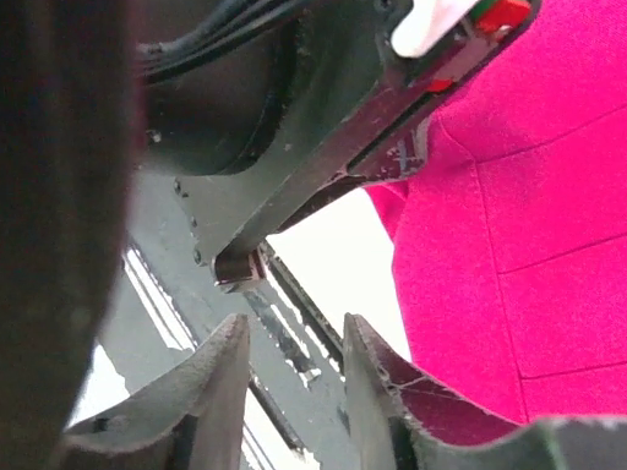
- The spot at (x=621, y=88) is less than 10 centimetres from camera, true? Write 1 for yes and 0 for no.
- 0
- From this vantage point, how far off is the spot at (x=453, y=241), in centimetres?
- 20.9 centimetres.
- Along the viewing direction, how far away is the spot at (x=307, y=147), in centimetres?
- 9.6 centimetres.
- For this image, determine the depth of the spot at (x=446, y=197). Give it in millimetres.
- 210 millimetres.
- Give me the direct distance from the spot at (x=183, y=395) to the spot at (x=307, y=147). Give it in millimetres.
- 48 millimetres.
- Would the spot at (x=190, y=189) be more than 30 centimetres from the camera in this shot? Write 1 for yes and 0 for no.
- 0
